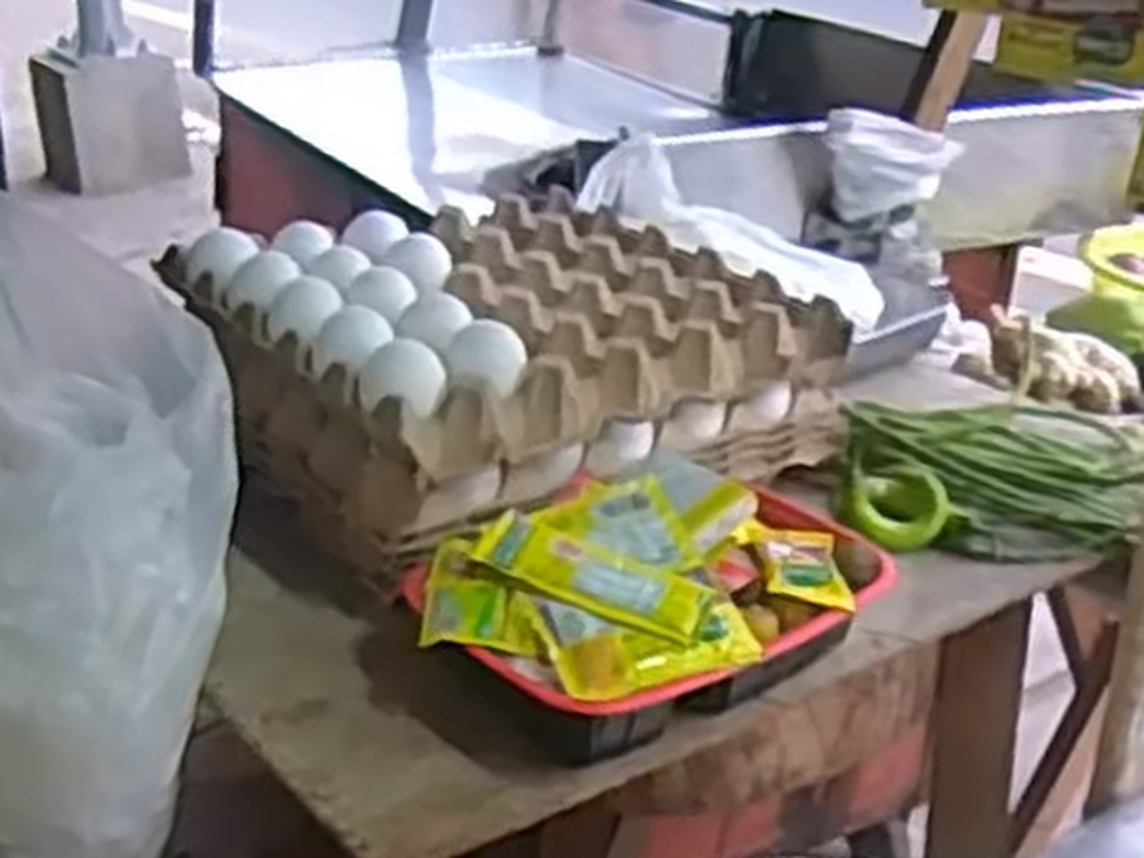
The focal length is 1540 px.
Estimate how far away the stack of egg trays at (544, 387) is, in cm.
88.3
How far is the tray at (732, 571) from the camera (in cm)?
70.5
